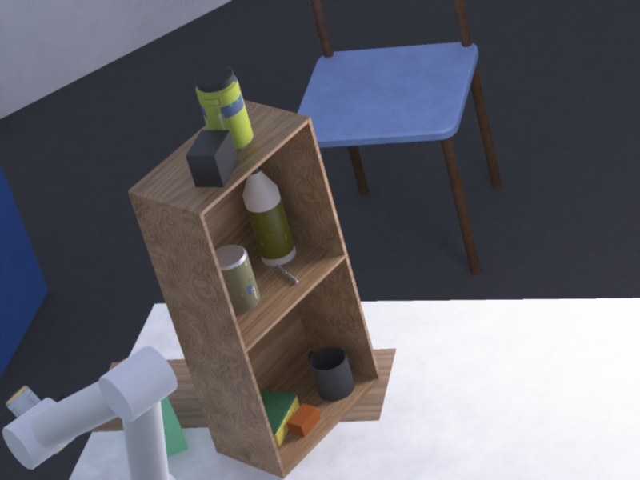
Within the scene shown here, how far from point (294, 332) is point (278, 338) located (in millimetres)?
48

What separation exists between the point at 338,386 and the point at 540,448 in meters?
0.435

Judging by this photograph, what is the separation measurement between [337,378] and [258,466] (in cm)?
23.3

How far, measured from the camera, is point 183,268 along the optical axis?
12.104 feet

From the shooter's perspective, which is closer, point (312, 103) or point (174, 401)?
point (174, 401)

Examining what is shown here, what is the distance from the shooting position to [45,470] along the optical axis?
5155 mm

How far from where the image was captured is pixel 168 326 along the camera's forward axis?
4376 mm

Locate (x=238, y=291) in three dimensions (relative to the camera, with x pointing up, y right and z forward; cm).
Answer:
(-9.4, -14.8, 378.9)

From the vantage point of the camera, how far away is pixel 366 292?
5443mm

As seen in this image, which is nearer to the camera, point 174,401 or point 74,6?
point 174,401

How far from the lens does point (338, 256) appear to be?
3.896 m

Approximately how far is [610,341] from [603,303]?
0.389ft

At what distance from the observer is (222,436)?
13.010 feet

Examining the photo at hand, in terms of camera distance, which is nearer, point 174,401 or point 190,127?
point 174,401

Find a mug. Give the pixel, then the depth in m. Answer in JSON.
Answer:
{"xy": [331, 374], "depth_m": 4.007}

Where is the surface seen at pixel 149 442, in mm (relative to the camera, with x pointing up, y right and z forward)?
(-337, -285, 3461)

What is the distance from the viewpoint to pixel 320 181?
12.483 feet

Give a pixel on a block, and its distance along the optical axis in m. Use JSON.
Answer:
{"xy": [212, 158], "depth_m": 3.567}

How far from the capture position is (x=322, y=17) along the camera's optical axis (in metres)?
5.470
